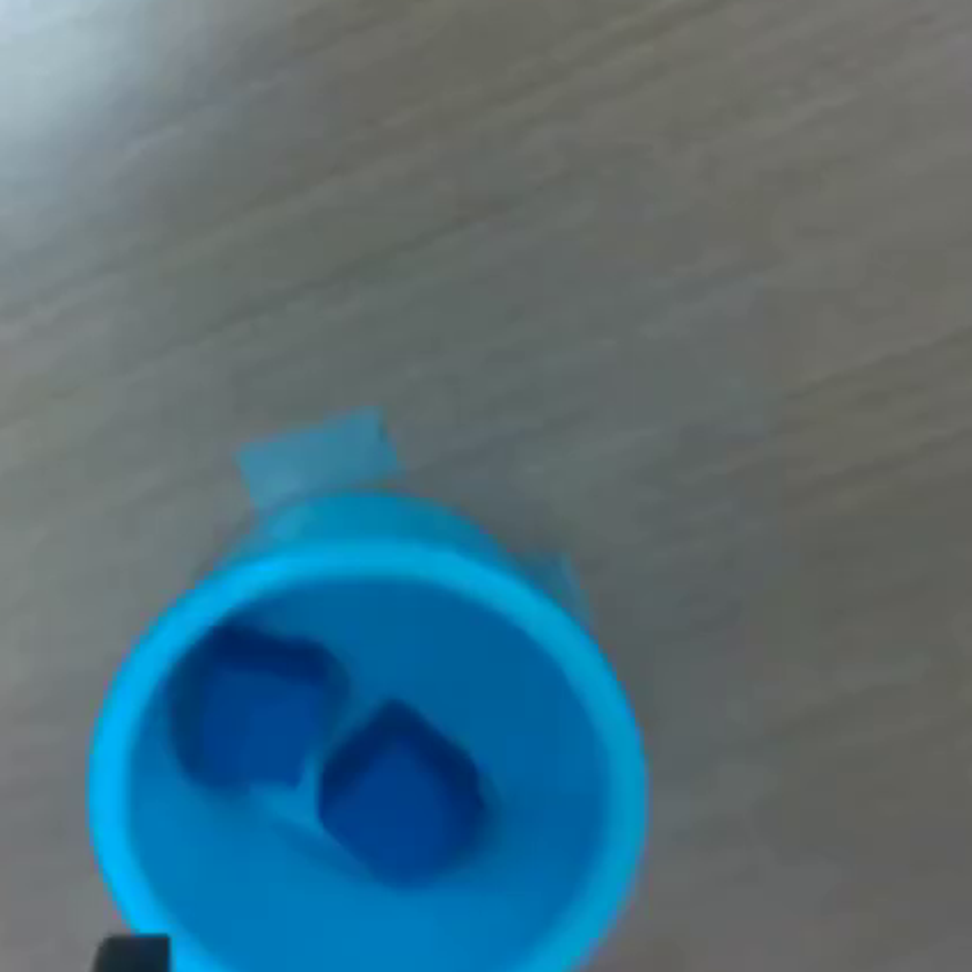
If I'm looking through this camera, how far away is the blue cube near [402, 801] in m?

0.297 metres.

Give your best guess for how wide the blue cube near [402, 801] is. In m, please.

It's about 0.035 metres across.

